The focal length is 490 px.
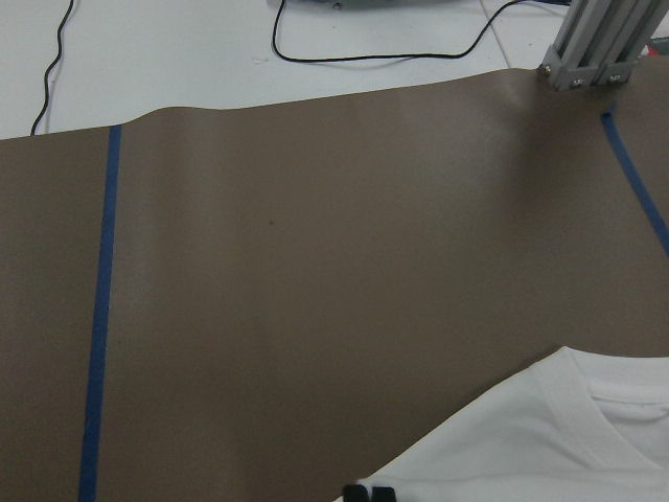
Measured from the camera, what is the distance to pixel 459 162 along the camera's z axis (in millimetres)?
378

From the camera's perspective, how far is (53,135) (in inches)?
15.75

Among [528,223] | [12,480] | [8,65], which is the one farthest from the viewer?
[8,65]

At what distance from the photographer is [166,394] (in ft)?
0.997

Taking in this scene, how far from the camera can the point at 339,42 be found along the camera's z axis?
58.9 centimetres

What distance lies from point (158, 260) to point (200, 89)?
0.952 feet

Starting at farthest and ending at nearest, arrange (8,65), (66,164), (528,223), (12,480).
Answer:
(8,65) > (66,164) > (528,223) > (12,480)

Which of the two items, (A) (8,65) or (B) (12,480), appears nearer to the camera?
(B) (12,480)

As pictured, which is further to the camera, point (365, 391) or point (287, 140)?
point (287, 140)

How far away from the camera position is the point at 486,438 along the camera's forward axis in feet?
0.936

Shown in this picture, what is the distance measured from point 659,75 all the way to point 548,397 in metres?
0.306

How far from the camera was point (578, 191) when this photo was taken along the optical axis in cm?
36.3

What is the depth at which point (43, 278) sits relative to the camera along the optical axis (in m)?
0.342

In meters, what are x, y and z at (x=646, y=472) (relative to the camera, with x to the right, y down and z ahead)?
(0.175, 0.122, 0.271)

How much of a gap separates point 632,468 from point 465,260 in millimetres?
155

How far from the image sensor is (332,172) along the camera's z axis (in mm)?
377

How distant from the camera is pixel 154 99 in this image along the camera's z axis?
0.553m

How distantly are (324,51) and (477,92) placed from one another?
0.794ft

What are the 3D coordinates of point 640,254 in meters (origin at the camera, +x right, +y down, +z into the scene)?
(0.213, 0.001, 0.339)

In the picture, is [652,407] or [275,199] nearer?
[652,407]

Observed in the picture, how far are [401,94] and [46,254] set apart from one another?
30.3 centimetres

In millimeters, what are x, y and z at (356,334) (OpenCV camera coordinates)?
(14, 53, 318)

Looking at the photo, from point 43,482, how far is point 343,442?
0.580ft
